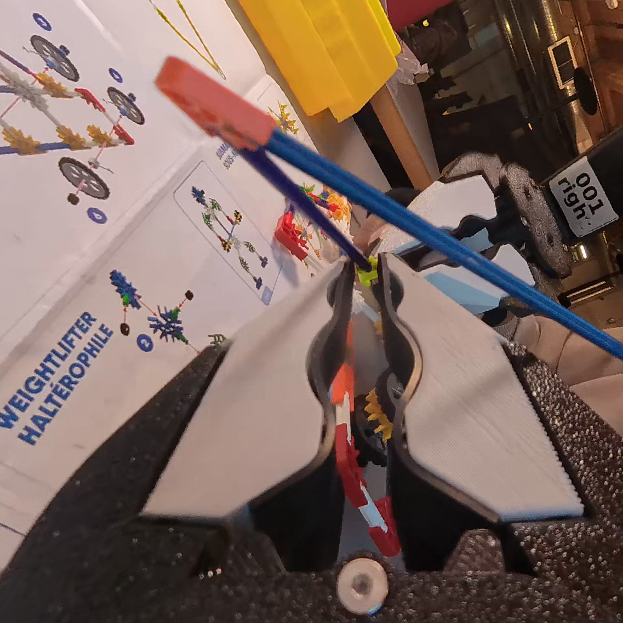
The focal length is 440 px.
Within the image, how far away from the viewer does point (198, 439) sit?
0.079 meters

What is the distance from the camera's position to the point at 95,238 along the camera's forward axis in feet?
0.557

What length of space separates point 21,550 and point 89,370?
3.45 inches

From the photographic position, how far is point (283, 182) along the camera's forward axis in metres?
0.094

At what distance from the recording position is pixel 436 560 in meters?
0.183

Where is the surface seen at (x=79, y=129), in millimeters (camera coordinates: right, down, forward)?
(-87, -70, 185)

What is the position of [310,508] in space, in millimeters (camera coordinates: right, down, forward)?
(1, 31, 71)

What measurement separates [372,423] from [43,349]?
169 mm

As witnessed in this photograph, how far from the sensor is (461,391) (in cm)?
8.1

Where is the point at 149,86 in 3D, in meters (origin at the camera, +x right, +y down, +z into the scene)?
(-0.079, -0.113, 0.236)

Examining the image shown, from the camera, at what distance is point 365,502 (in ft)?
0.575

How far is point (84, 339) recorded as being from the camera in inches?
5.96

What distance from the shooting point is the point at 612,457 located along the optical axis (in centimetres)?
6.6

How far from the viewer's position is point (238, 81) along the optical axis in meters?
0.331

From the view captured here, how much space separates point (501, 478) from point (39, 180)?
0.167 meters
